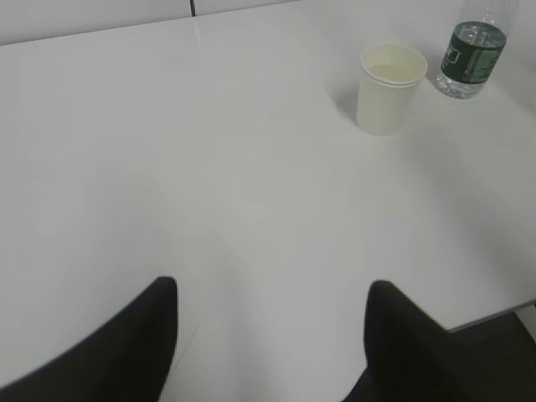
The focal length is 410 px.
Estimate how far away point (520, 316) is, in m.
0.35
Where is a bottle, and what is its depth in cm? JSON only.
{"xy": [471, 52], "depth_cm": 48.6}
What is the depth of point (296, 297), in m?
0.36
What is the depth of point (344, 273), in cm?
37.2
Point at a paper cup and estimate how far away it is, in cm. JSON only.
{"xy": [389, 86], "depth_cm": 43.2}
